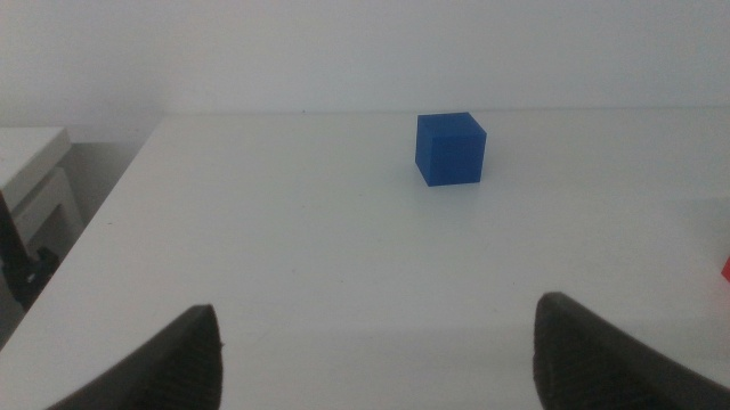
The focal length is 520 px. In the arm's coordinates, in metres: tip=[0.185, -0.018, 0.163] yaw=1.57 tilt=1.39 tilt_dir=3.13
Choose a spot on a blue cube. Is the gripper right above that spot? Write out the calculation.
Blue cube: pixel (449, 148)
Going straight down, the gripper lands: below the picture
Gap right in the picture ≈ 0.076 m
Gap up in the picture ≈ 0.335 m
Picture right, in the arm's axes = (cos(yaw), sin(yaw)) = (cos(1.57), sin(1.57)) = (0.001, 1.000)
Picture up, in the arm's axes = (-sin(yaw), cos(yaw)) = (-1.000, 0.001)
Move = gap right * picture right + gap up * picture up = 0.076 * (0.001, 1.000) + 0.335 * (-1.000, 0.001) = (-0.335, 0.076) m
New position = tip + move = (0.185, -0.018) + (-0.335, 0.076) = (-0.150, 0.058) m
Distance to move = sqrt((-0.335)^2 + 0.076^2) = 0.344 m
Lined up (within 0.02 m)? 0.344 >= 0.02, so no
